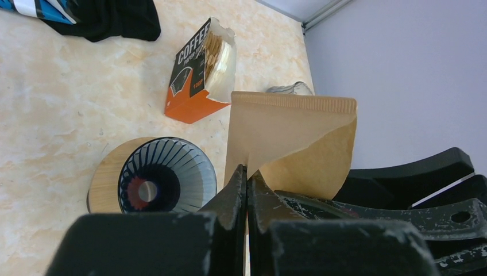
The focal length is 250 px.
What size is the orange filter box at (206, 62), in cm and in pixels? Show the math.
True span ≈ 17.8 cm
Endpoints: (193, 122), (216, 19)
Apparent span = √((216 - 193)² + (122 - 19)²) = 106 px
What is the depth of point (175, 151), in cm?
25.8
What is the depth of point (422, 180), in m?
0.17
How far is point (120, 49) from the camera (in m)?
0.42
